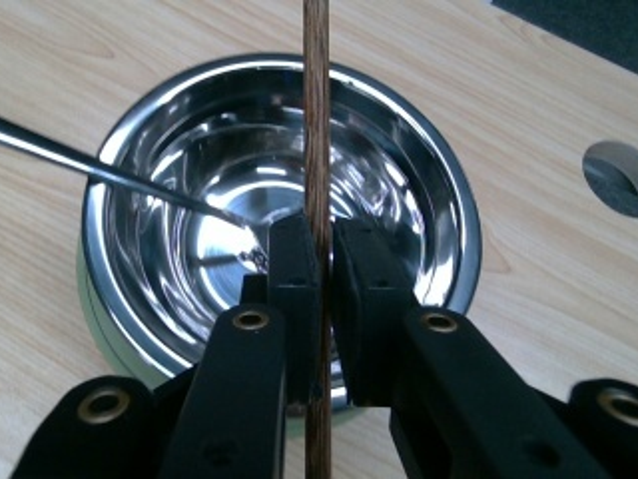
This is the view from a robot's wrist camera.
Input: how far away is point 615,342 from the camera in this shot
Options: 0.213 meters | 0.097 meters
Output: 0.213 meters
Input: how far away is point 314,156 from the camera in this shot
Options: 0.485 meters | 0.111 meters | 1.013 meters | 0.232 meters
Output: 0.111 meters
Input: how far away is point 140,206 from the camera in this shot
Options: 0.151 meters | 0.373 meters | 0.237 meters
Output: 0.151 meters
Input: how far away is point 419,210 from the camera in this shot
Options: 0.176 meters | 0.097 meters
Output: 0.176 meters
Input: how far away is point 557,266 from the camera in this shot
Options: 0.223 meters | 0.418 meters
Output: 0.223 meters
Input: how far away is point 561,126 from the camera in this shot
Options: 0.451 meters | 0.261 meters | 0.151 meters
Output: 0.261 meters
